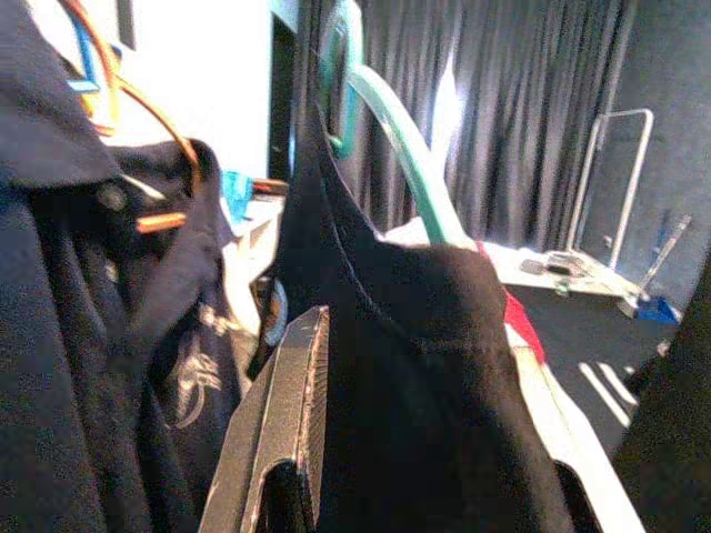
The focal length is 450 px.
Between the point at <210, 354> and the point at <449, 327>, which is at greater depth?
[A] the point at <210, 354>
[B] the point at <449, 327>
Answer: [A] the point at <210, 354>
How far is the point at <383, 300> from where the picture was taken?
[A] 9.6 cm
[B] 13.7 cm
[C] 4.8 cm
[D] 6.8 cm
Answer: [A] 9.6 cm
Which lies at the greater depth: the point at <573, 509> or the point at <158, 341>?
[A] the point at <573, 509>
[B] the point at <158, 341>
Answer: [B] the point at <158, 341>
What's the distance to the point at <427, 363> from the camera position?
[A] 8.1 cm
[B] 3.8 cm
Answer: [A] 8.1 cm
